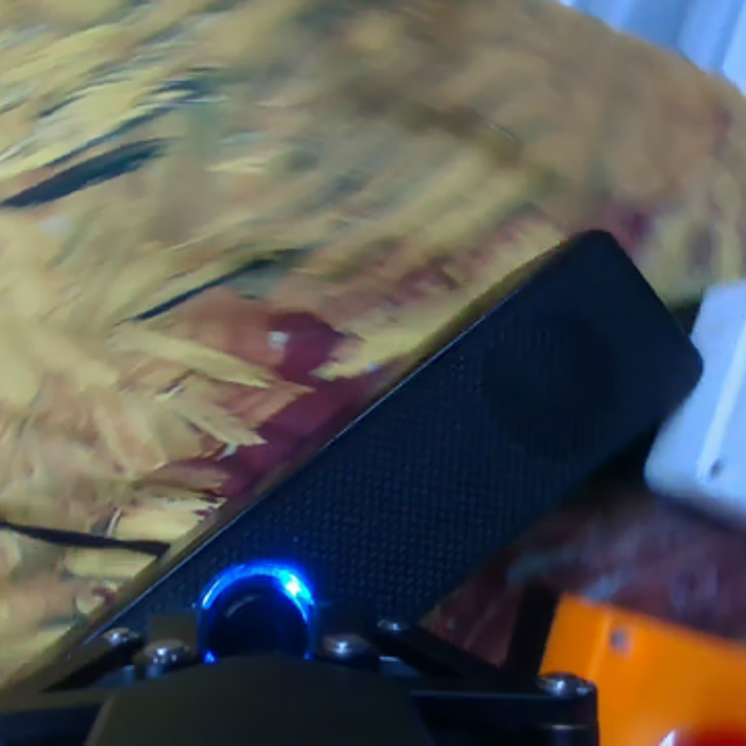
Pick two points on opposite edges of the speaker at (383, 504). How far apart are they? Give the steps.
Real span ≈ 5.7 cm
Edge pixels: (331, 439), (452, 590)
Span in the image = √((452 − 331)² + (590 − 439)²) = 193 px
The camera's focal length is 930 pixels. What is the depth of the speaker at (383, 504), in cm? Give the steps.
Distance from the camera = focal length × real span / span in the image = 930 × 5.7 / 193 = 27.5 cm
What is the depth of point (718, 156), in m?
0.356
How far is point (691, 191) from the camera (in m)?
0.353
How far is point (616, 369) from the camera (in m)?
0.285
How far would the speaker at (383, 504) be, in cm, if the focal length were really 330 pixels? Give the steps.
Distance from the camera = focal length × real span / span in the image = 330 × 5.7 / 193 = 9.7 cm
